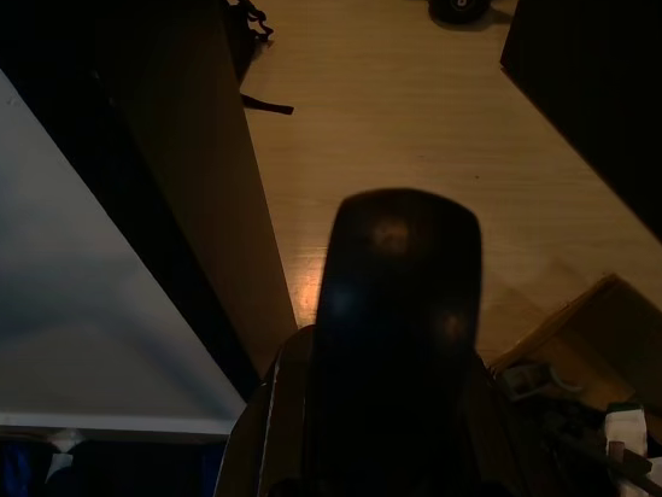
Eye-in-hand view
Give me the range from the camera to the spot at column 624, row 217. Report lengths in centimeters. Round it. Roughly 85 cm.
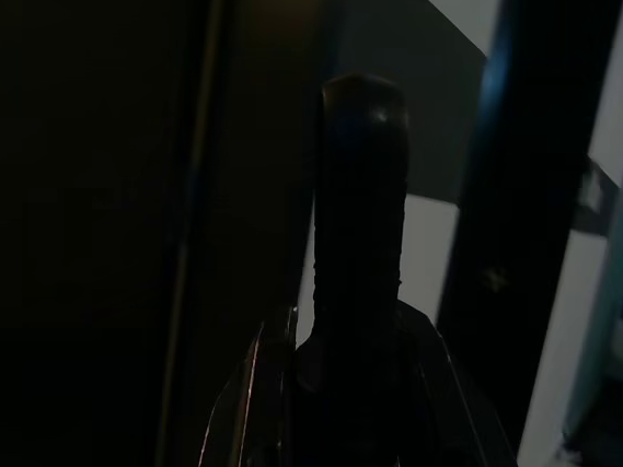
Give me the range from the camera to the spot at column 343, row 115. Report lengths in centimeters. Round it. Roughly 7 cm.
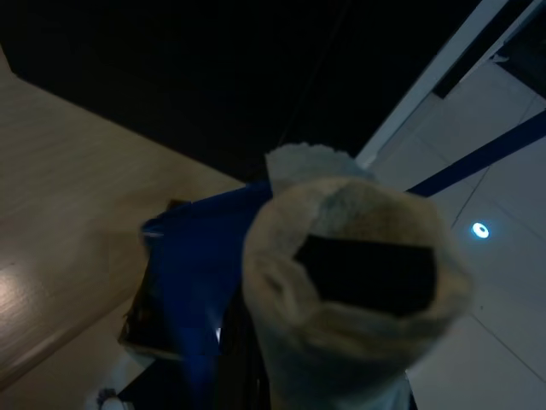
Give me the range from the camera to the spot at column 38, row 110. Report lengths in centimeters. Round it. Roughly 87 cm.
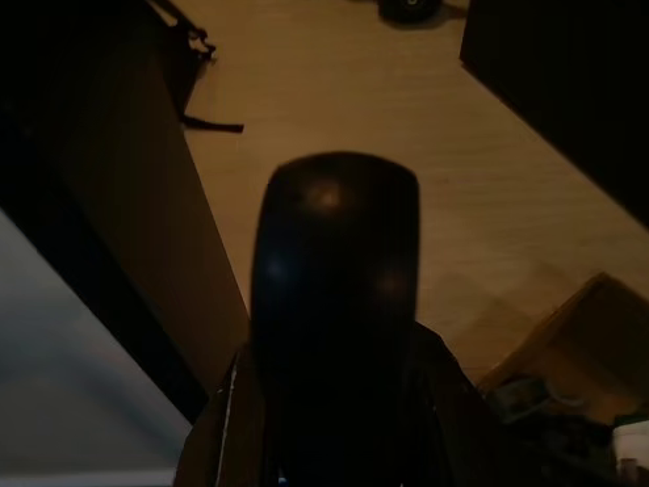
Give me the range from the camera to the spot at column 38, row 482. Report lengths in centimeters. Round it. Roughly 55 cm.
